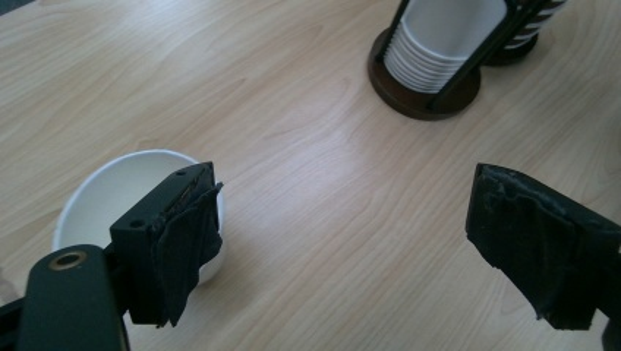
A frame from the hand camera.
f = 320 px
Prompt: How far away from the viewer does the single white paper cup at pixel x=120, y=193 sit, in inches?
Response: 6.5 in

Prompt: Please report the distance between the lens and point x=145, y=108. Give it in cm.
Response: 26.5 cm

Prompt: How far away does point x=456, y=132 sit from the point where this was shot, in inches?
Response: 11.3 in

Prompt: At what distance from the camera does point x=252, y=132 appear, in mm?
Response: 267 mm

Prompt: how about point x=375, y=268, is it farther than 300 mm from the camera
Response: No

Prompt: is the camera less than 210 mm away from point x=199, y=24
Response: No

